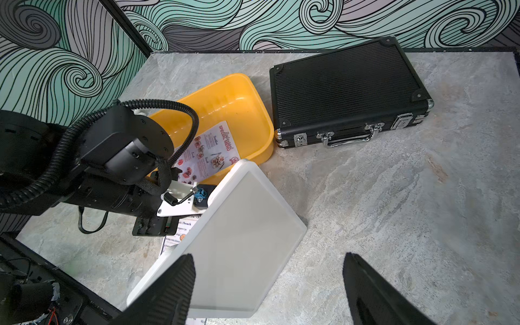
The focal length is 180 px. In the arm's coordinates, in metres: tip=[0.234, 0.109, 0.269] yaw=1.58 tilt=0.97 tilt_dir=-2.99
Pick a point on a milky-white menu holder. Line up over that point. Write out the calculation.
Milky-white menu holder: at (244, 237)
Spot straight below the gripper: (294, 267)
Error right in the image ≈ -0.053 m
Error up in the image ≈ 0.029 m
Image right, in the arm's axes = (cos(yaw), sin(yaw)) = (cos(1.58), sin(1.58)) = (-0.009, 1.000)
Image up, in the arm's axes = (-sin(yaw), cos(yaw)) = (-1.000, -0.009)
Move = error right × image right + error up × image up = -0.053 × (-0.009, 1.000) + 0.029 × (-1.000, -0.009) = (-0.029, -0.053) m
Target = tip + move = (0.234, 0.109) + (-0.029, -0.053) = (0.205, 0.056) m
Distance to move = √((-0.029)² + (-0.053)²) = 0.060 m
Lined up before the move (within 0.02 m)? 0.060 ≥ 0.02, so no
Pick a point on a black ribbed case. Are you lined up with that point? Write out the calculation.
Black ribbed case: at (340, 90)
Spot straight below the gripper: (294, 267)
Error right in the image ≈ 0.122 m
Error up in the image ≈ 0.306 m
Image right, in the arm's axes = (cos(yaw), sin(yaw)) = (cos(1.58), sin(1.58)) = (-0.009, 1.000)
Image up, in the arm's axes = (-sin(yaw), cos(yaw)) = (-1.000, -0.009)
Move = error right × image right + error up × image up = 0.122 × (-0.009, 1.000) + 0.306 × (-1.000, -0.009) = (-0.307, 0.119) m
Target = tip + move = (0.234, 0.109) + (-0.307, 0.119) = (-0.073, 0.228) m
Distance to move = √((-0.307)² + 0.119²) = 0.329 m
Lined up (within 0.02 m)? 0.329 ≥ 0.02, so no
